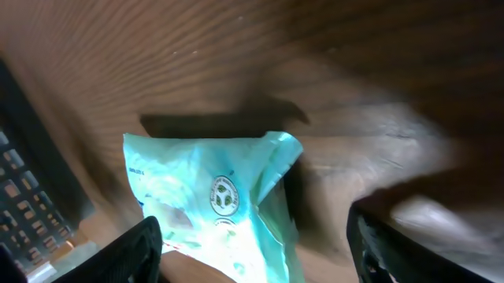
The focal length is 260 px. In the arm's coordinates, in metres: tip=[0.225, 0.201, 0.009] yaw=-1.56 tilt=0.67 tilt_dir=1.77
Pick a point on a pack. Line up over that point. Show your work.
Pack: pixel (213, 196)
Where the gripper would land: (249, 234)
Gap right in the image ≈ -0.017 m
Gap up in the image ≈ 0.009 m
Image right, in the arm's axes = (cos(yaw), sin(yaw)) = (cos(-1.56), sin(-1.56)) = (0.011, -1.000)
Image up, in the arm's axes = (-sin(yaw), cos(yaw)) = (1.000, 0.011)
Move = gap right · image right + gap up · image up = -0.017 · (0.011, -1.000) + 0.009 · (1.000, 0.011) = (0.009, 0.017) m
Goal = tip + move = (0.225, 0.201) + (0.009, 0.017) = (0.234, 0.218) m
Distance to move = √(0.009² + 0.017²) = 0.019 m
Lined up already (within 0.02 m)? 0.019 < 0.02, so yes
